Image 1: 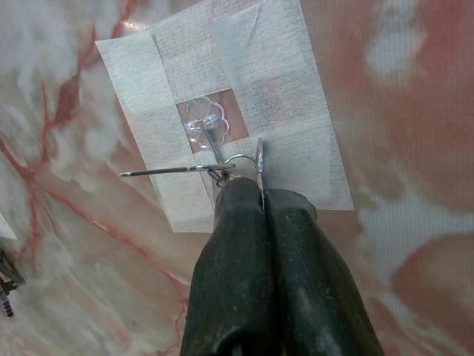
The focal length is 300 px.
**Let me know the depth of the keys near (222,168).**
From the viewpoint of this photo, the keys near (222,168) are 14.4 cm away.

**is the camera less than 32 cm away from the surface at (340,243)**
yes

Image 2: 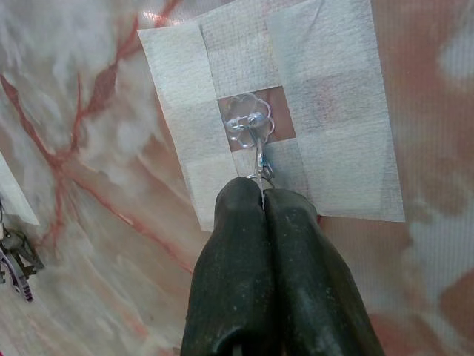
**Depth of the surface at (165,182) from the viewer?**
The depth at the surface at (165,182) is 17.4 cm.

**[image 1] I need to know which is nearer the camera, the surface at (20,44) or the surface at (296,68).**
Comparing how far the surface at (20,44) and the surface at (296,68) are from the camera, the nearer is the surface at (296,68).

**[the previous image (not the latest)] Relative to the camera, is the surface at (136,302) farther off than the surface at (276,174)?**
yes

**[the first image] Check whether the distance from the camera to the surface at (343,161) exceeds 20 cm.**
no

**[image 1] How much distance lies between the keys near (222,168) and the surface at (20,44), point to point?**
The surface at (20,44) lies at a distance from the keys near (222,168) of about 14.2 cm.

